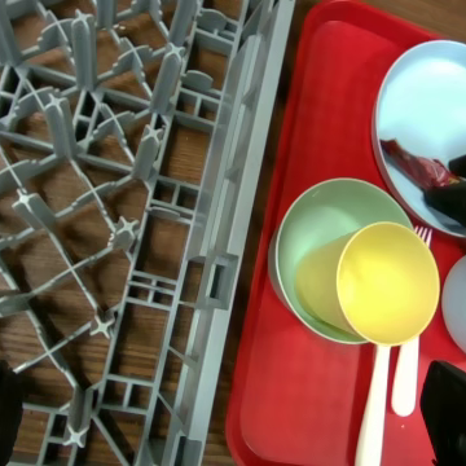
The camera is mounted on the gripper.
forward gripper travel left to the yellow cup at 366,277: 20.4 centimetres.
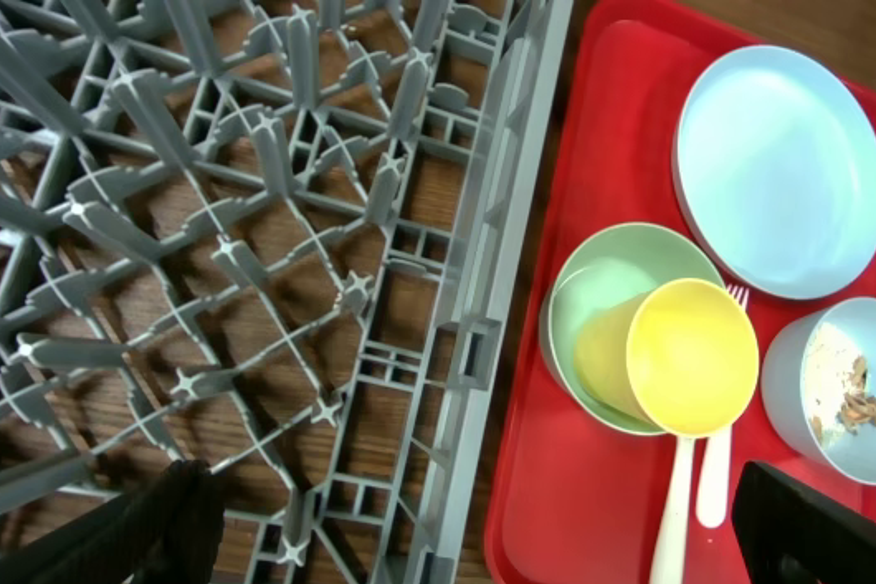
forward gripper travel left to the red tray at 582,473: 18.0 centimetres.
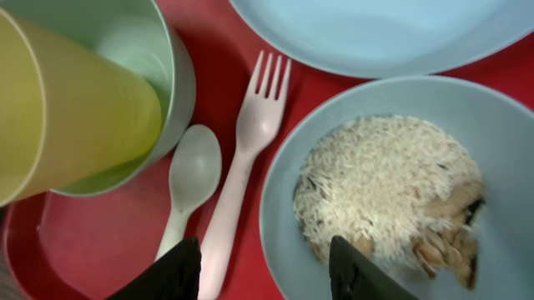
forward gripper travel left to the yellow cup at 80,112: 2.5 centimetres.
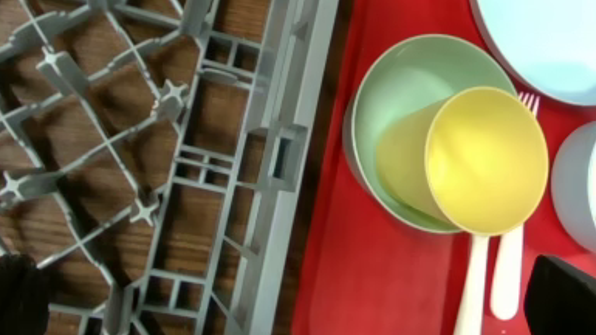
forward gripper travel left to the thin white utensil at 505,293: 18.2 centimetres.
